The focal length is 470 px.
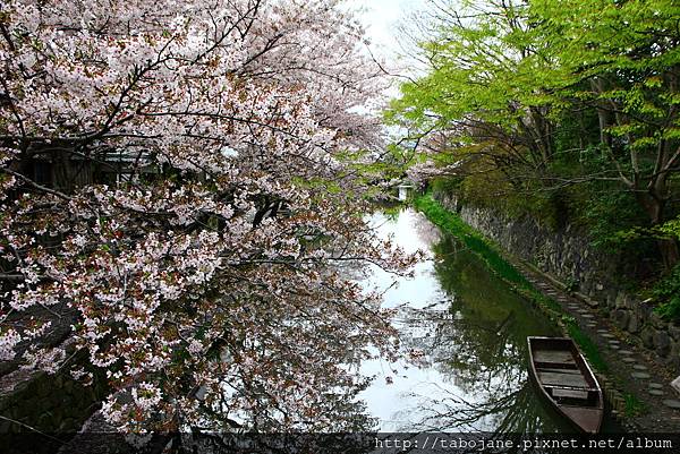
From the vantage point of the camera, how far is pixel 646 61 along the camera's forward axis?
614 cm

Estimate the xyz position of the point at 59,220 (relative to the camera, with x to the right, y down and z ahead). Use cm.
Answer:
(-306, -7, 507)

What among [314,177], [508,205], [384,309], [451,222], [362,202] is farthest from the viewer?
[451,222]

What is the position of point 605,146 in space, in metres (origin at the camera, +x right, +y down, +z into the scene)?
(5.17, -1.56, 9.04)

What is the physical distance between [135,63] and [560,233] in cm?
1193

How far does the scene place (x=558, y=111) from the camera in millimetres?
10797

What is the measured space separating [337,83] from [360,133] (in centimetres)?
210

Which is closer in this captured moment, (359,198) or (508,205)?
(359,198)

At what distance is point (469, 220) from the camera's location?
23.7 meters

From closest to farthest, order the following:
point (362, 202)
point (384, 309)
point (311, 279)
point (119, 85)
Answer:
point (119, 85) → point (311, 279) → point (384, 309) → point (362, 202)

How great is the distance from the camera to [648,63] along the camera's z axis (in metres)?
6.10

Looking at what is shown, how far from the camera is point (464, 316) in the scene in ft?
36.8

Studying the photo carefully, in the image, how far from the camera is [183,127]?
380 centimetres

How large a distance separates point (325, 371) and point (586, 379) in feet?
12.2

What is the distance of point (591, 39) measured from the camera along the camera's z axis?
5.80m

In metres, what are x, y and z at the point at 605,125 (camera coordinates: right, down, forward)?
(5.48, -2.10, 9.59)

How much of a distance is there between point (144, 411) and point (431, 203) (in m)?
34.2

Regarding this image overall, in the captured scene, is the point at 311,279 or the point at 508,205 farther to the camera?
the point at 508,205

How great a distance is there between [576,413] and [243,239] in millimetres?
4598

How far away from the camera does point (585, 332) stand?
8.78 meters

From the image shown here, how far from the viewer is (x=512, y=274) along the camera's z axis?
13.8 meters

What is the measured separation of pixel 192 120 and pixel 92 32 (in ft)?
7.36

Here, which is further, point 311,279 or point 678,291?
point 678,291
